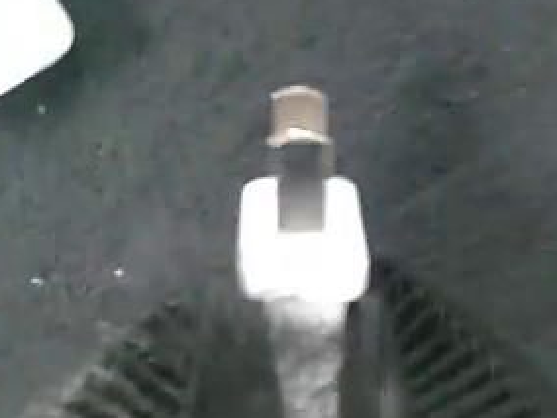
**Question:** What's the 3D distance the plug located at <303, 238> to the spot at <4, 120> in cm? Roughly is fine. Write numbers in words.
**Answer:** Six centimetres.

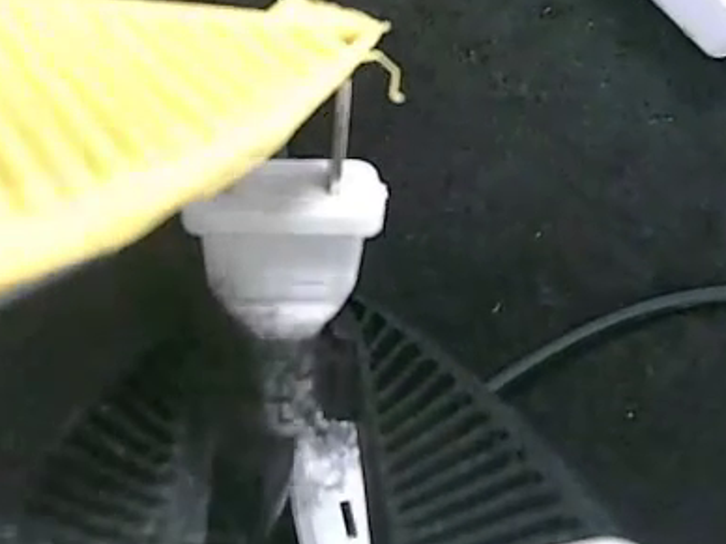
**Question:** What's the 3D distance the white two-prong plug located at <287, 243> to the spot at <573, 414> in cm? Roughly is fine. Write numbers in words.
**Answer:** Nine centimetres.

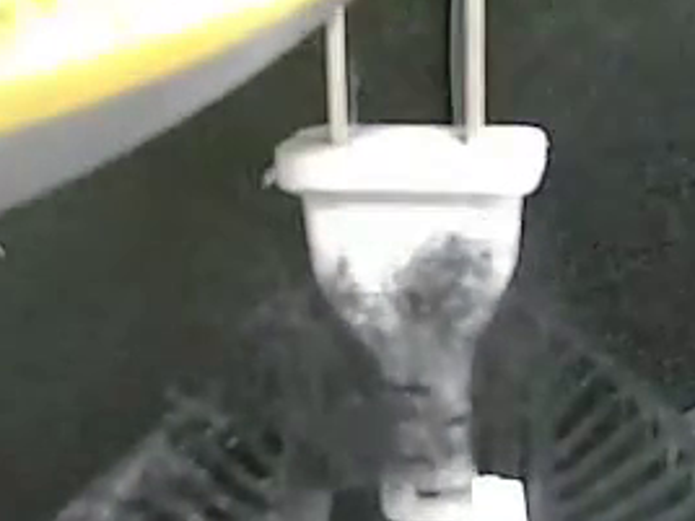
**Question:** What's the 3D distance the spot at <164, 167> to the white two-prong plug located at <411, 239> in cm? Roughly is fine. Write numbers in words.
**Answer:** Eight centimetres.

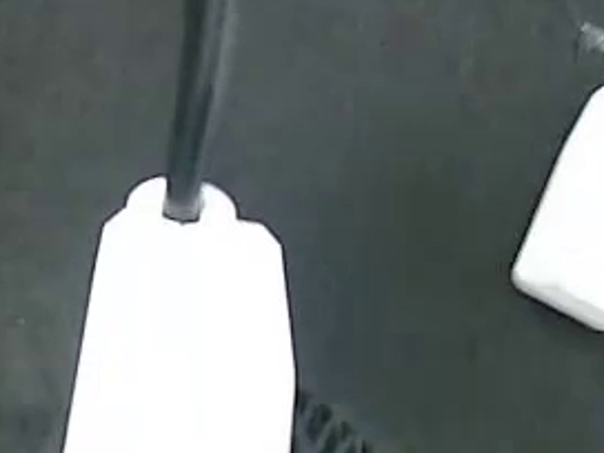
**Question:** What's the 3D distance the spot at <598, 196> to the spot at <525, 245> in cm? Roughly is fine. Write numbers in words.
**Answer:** Two centimetres.

